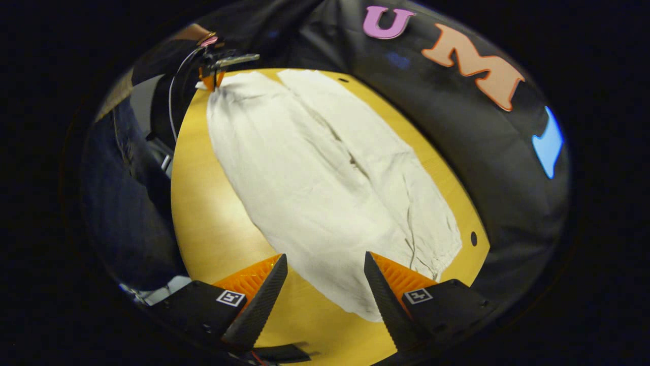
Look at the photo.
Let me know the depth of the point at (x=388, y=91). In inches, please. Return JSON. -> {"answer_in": 20.7}
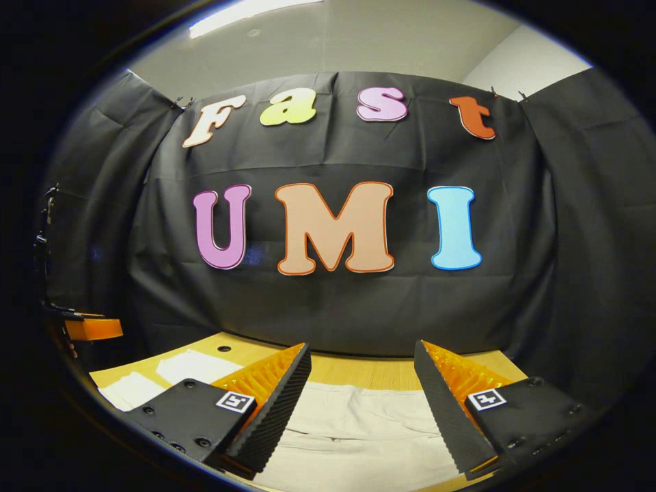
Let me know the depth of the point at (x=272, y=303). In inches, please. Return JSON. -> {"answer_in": 26.1}
